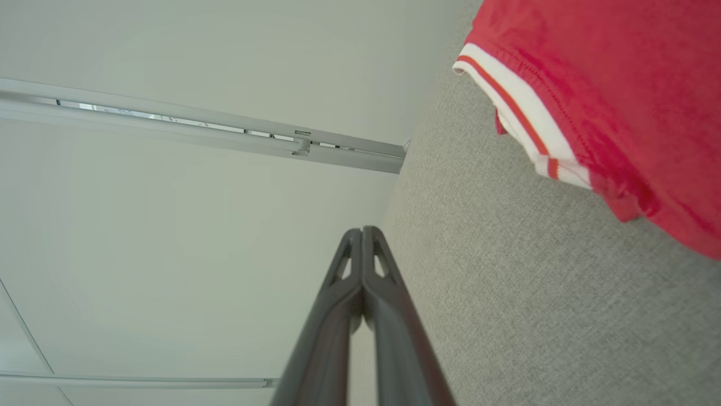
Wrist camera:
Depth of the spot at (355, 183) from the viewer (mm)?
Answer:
797 millimetres, roughly.
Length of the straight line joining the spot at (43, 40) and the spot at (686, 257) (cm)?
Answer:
86.4 centimetres
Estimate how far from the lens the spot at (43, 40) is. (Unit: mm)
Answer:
The camera is 531 millimetres from the spot at (43, 40).
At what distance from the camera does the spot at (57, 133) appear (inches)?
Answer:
About 23.9 inches.
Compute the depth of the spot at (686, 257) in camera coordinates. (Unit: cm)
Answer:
It's about 12.4 centimetres away.
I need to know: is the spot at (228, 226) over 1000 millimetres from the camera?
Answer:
no
